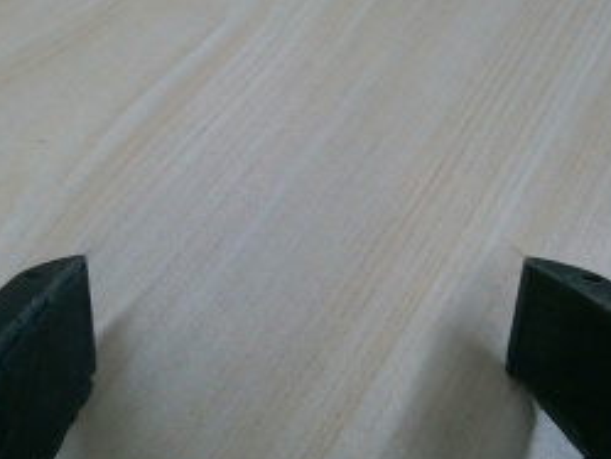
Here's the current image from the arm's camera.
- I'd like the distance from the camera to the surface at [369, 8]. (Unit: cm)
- 15.5 centimeters
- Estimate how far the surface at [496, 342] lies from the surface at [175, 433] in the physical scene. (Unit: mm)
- 64 millimeters
